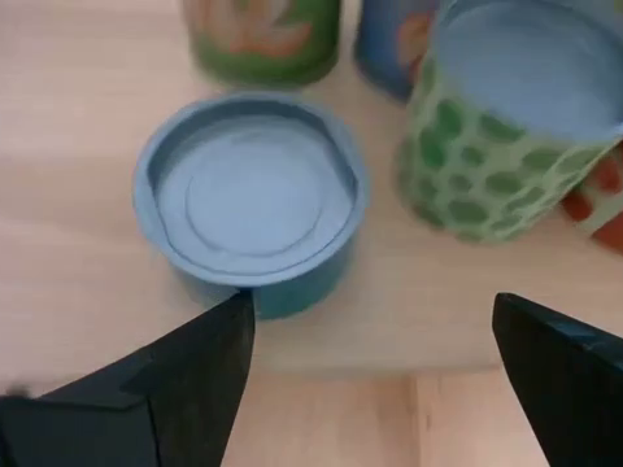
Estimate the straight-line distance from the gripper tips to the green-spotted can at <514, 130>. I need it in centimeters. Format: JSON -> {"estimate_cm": 5.7}
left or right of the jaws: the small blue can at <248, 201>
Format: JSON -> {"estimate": "left"}
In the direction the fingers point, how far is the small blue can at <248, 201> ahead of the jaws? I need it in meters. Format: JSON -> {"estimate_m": 0.013}
